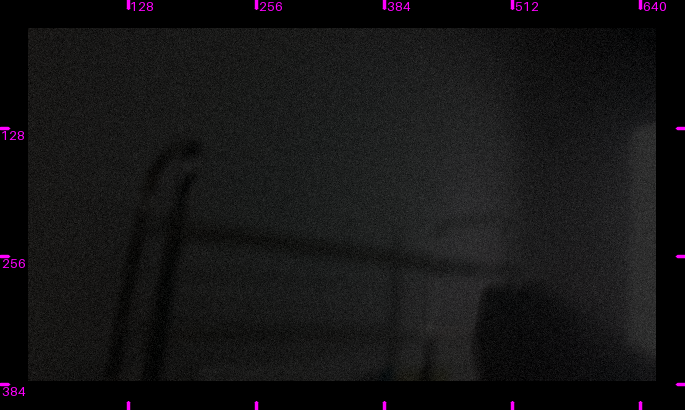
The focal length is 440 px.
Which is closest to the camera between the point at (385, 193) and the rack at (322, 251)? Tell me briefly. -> Going with the rack at (322, 251).
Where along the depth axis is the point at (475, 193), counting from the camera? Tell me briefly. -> Close to 126.7 cm.
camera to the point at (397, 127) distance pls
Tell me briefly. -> 112.5 cm from the camera.
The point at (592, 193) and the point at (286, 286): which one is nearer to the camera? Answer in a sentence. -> The point at (286, 286) is nearer the lens.
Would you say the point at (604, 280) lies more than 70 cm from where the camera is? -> yes
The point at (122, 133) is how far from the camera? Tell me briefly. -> About 74.7 cm.
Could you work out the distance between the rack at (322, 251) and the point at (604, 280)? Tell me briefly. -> ~127.6 cm
